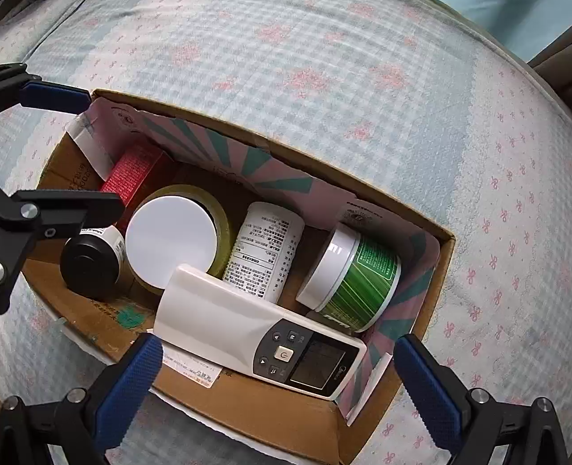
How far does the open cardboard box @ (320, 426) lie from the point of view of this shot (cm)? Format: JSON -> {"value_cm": 15.7}
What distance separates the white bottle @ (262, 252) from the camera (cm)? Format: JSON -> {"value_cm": 20.2}
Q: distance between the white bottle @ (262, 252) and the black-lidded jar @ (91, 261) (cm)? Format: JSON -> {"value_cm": 13.5}
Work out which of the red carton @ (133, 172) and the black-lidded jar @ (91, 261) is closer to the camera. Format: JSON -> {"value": "black-lidded jar"}
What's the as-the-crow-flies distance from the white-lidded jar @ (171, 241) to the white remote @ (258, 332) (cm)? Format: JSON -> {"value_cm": 9.0}
